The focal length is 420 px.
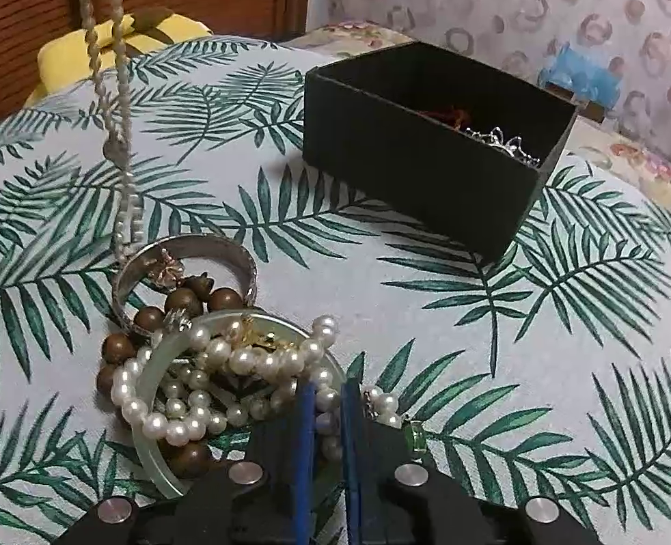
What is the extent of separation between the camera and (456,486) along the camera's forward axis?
0.243 ft

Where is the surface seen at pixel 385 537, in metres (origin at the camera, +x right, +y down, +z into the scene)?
(0.009, 0.048, 0.065)

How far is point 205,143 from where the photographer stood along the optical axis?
0.826 ft

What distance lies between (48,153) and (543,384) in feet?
1.09

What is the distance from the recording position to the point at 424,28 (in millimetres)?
1849

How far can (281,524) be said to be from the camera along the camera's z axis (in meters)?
0.07

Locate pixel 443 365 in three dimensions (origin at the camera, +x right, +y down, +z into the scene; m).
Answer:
(0.042, 0.036, 0.157)

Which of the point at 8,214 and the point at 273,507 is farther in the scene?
the point at 8,214

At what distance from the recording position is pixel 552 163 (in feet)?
0.62

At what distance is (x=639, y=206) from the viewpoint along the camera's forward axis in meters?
0.25

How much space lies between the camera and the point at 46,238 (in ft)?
0.60

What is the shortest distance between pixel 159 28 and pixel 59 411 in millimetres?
727

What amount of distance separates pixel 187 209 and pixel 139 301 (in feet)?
0.20

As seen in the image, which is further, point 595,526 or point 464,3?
point 464,3

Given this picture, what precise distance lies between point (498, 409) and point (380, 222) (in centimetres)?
10.8

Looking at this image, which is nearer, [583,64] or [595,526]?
[595,526]

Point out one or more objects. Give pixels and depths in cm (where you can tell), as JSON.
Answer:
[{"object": "silver bangle", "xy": [186, 263]}, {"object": "white pearl strand", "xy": [331, 422]}, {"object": "table", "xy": [567, 339], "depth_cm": 17.0}]

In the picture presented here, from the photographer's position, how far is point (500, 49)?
5.658 ft
